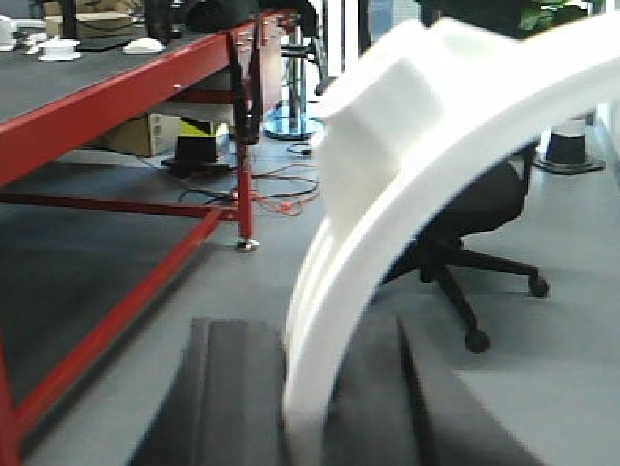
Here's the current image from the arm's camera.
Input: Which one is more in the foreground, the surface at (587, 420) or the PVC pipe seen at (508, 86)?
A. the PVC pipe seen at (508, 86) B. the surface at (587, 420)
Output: A
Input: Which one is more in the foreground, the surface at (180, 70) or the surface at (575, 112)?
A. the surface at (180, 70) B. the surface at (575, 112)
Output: B
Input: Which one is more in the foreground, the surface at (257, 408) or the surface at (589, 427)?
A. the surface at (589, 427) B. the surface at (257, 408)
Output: B
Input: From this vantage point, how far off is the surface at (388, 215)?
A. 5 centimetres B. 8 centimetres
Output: B
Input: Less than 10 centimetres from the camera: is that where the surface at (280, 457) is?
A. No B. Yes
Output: B
